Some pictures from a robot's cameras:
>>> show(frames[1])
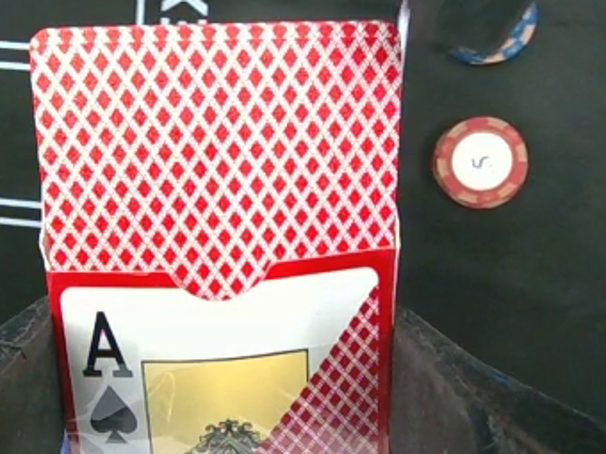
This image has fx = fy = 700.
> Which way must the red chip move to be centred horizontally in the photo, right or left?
Left.
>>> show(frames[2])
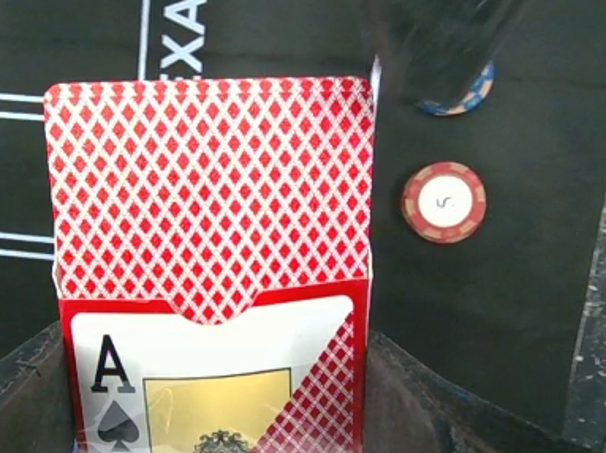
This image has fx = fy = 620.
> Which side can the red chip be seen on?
Right.
